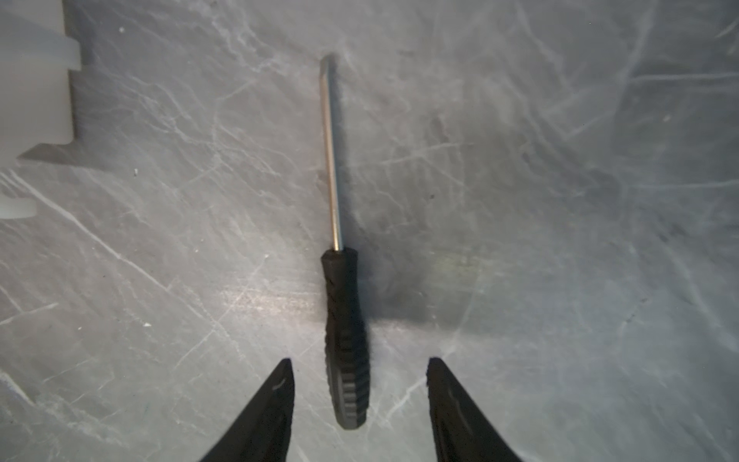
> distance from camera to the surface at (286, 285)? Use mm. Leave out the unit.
120
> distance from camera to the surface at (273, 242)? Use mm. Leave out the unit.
116
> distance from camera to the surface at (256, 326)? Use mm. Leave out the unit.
125
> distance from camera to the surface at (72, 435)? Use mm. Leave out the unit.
143
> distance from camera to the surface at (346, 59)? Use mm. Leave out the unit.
101
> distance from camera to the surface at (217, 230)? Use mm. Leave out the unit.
117
